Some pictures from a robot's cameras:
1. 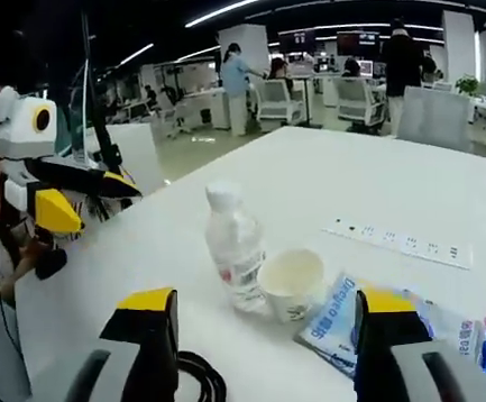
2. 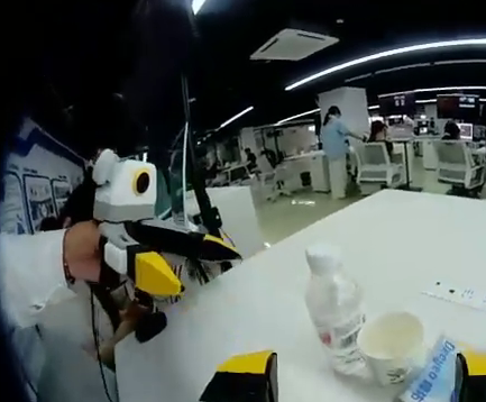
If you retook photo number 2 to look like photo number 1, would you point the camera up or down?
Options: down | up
down

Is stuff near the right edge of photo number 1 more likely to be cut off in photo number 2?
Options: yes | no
yes

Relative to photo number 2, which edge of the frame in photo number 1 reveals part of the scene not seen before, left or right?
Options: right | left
right

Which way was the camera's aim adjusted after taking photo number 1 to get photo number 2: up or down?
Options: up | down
up

